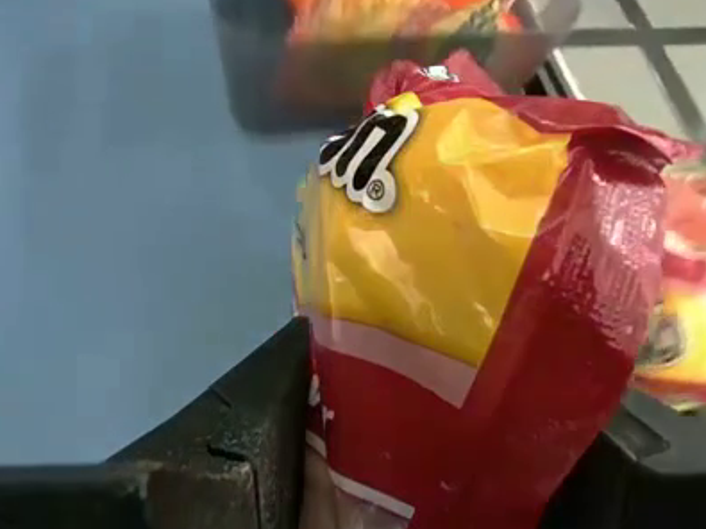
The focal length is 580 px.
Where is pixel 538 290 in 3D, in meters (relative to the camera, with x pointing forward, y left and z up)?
(0.061, -0.020, -0.003)

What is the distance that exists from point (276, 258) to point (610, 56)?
1636 millimetres

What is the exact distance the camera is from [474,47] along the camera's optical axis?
28.7 cm

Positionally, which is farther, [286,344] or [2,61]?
[2,61]

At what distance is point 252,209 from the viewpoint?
1.021 feet

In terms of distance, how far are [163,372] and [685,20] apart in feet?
6.554

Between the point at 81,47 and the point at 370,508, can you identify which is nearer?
the point at 370,508

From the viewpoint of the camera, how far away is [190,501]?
1.74 inches

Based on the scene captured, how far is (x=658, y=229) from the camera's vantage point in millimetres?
62

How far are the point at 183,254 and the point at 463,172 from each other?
0.817ft

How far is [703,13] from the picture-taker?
175.6 cm

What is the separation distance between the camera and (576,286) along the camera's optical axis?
6.1cm

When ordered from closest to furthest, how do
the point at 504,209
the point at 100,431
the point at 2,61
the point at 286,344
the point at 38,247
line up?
the point at 504,209 < the point at 286,344 < the point at 100,431 < the point at 38,247 < the point at 2,61

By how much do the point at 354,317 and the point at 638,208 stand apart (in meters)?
0.035

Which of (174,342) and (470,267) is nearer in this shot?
(470,267)

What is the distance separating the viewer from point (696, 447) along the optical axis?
0.201ft

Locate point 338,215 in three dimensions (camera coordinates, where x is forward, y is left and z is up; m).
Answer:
(0.075, 0.002, 0.006)

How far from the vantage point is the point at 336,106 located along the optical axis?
0.316 meters

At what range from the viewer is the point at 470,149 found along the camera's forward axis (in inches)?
2.65

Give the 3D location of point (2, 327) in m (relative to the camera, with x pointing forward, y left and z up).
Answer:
(0.267, 0.160, -0.029)

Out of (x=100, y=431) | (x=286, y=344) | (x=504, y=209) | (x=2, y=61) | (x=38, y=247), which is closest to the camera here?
(x=504, y=209)

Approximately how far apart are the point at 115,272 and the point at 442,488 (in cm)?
25.1
